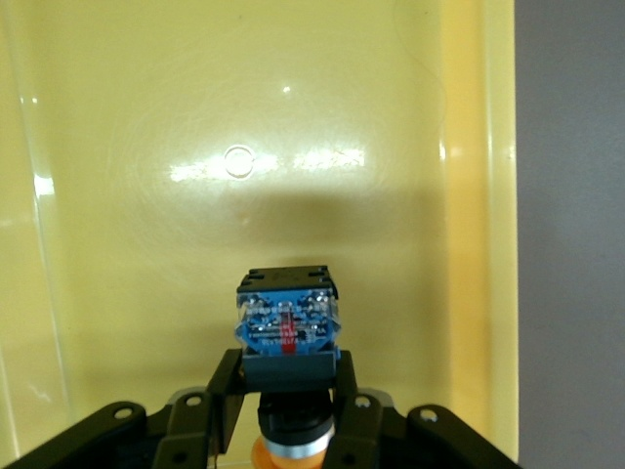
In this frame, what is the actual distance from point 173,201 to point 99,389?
0.372 ft

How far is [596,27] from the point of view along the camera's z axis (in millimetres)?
200

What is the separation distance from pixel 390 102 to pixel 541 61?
8.5 cm

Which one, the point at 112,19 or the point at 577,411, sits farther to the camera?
the point at 577,411

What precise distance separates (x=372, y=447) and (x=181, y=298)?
14.4cm

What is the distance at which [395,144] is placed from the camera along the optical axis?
200mm

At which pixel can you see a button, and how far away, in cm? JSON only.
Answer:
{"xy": [288, 322], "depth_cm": 13.6}

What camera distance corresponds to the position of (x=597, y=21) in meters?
0.200

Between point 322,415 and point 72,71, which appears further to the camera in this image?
point 72,71

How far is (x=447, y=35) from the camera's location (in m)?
0.194

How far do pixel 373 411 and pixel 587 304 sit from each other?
175mm

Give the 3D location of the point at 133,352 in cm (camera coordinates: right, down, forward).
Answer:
(-10.0, 6.4, 20.6)

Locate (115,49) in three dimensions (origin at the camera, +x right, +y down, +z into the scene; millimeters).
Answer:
(-101, -94, 189)

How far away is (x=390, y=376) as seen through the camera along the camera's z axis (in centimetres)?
21.6

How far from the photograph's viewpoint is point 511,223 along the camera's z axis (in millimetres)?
186

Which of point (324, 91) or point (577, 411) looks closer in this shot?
point (324, 91)

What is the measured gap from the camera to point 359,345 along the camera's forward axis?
0.696 feet

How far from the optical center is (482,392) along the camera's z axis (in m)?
0.204
